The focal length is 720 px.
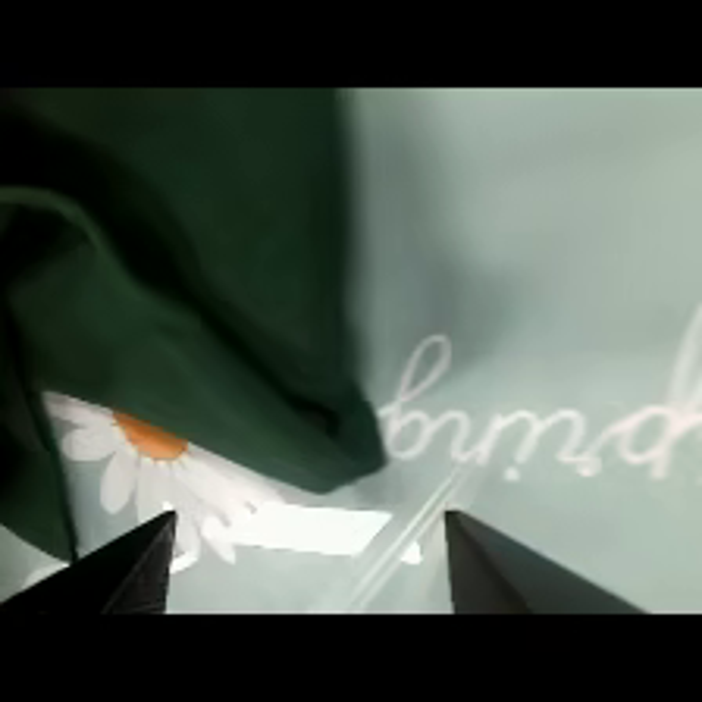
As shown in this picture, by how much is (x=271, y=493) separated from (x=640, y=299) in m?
0.14

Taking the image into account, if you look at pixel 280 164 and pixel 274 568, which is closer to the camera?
pixel 280 164

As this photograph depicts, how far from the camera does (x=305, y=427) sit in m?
0.22

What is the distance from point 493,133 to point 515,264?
0.103 ft

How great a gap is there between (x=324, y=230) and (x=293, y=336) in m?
0.03

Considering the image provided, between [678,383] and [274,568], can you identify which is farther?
[274,568]

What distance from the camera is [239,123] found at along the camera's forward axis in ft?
0.64

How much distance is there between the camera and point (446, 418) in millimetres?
204

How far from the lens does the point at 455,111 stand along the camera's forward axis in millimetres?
169

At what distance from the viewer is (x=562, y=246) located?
0.551 ft

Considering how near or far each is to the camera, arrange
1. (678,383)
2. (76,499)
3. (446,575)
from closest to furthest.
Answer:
(678,383)
(446,575)
(76,499)

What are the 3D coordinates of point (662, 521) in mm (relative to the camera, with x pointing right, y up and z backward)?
(90, -33, -181)

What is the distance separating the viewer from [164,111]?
0.684ft

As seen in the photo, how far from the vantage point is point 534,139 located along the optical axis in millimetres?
162

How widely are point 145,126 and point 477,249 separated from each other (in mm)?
107

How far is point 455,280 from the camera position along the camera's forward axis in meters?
0.19

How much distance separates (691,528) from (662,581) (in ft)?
0.06

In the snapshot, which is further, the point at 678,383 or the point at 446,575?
the point at 446,575

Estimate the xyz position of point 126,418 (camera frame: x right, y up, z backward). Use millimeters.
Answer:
(-70, -11, -282)

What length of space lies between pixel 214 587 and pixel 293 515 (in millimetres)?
67

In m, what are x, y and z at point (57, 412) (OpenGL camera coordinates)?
(-0.106, -0.009, -0.307)

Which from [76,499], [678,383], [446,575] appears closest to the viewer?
[678,383]

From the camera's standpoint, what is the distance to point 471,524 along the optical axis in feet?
0.60
